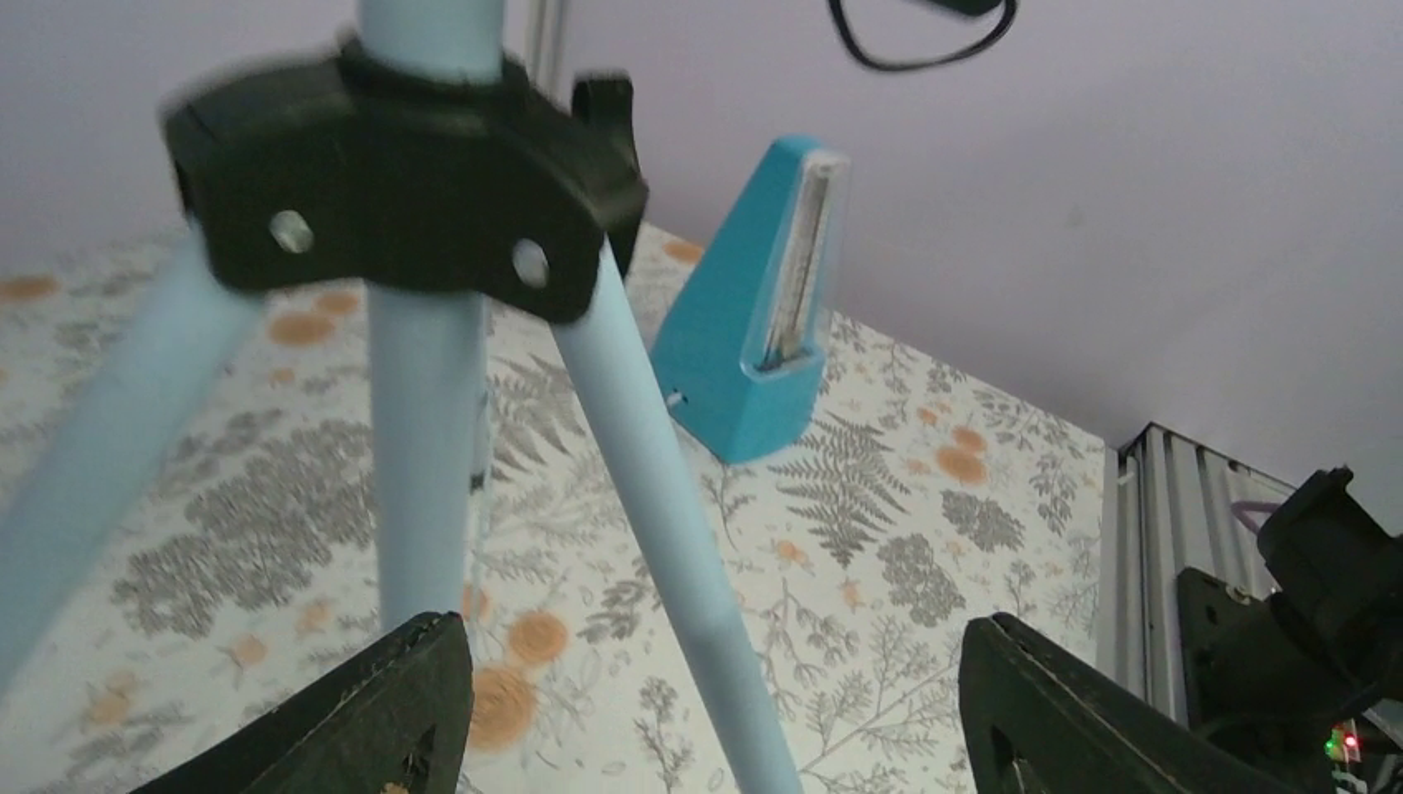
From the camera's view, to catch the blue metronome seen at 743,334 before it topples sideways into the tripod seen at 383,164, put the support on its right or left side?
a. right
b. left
b. left

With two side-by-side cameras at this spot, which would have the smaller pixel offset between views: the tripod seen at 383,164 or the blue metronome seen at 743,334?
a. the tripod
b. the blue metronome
b. the blue metronome

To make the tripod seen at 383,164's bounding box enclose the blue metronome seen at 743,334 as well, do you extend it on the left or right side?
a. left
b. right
b. right

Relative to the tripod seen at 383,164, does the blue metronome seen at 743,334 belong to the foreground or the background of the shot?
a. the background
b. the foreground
a. the background

